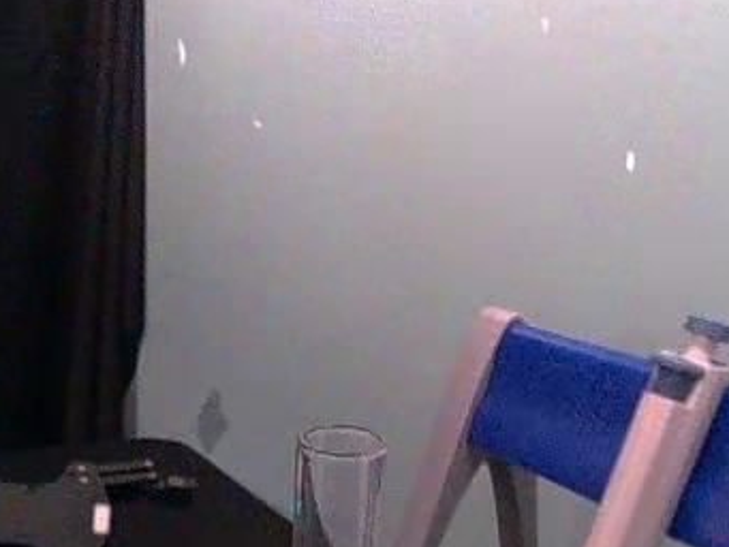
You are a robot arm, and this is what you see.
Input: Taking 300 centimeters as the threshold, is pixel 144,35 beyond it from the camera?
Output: No.
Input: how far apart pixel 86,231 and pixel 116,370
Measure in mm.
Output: About 184 millimeters.
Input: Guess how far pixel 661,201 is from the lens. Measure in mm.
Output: It's 502 millimeters away.
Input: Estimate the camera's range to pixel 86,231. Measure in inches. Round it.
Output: Roughly 41 inches.
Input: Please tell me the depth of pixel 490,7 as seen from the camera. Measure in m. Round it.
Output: Looks like 0.61 meters.
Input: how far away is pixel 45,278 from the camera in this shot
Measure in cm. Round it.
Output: 103 centimeters.
